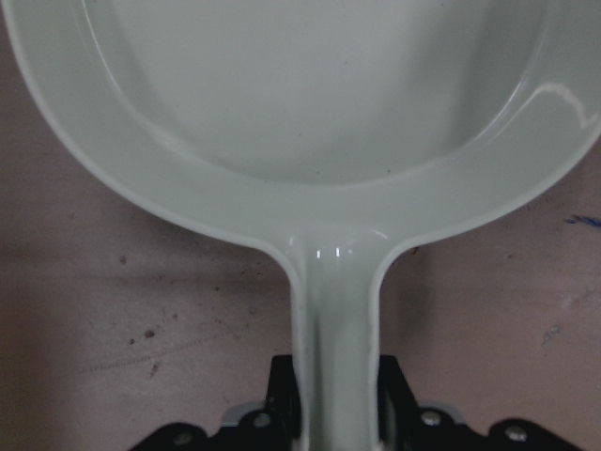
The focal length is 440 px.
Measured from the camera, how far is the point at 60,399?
0.229 m

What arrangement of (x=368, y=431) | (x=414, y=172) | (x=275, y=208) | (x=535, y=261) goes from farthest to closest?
(x=535, y=261) > (x=414, y=172) > (x=275, y=208) > (x=368, y=431)

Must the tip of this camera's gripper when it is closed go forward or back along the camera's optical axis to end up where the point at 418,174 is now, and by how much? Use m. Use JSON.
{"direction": "forward", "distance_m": 0.035}

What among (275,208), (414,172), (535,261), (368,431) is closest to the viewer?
(368,431)

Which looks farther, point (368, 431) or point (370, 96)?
point (370, 96)

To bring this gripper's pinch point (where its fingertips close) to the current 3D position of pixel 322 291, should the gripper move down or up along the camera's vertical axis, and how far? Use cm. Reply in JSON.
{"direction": "up", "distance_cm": 3.5}

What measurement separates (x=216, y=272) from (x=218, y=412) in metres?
0.078

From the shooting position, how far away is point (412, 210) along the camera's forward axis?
6.59 inches

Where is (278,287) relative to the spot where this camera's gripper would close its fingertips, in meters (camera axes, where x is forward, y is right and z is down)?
(0.063, -0.024, -0.026)

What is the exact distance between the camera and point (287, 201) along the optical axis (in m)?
0.182

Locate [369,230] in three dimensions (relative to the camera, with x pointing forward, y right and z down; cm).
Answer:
(15.7, 2.4, 0.2)

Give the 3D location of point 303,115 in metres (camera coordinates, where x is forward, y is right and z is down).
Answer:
(0.198, 0.001, -0.050)

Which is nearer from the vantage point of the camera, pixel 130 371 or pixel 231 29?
pixel 231 29

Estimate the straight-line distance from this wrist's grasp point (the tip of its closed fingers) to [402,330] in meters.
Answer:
0.081

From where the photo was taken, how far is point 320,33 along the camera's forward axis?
0.192m

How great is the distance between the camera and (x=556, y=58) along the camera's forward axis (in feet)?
0.580

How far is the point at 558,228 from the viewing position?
0.731 ft

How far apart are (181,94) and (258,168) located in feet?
0.153

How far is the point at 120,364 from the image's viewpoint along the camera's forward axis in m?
0.227

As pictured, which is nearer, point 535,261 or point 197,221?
point 197,221

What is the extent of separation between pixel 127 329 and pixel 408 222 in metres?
0.153

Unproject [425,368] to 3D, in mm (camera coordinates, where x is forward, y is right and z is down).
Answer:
(235, 66, 77)

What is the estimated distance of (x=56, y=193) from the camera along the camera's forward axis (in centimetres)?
20.9

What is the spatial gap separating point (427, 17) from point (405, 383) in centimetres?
15.5

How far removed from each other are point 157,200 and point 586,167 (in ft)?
0.670

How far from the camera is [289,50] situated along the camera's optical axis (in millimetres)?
193

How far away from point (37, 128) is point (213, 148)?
0.084 metres
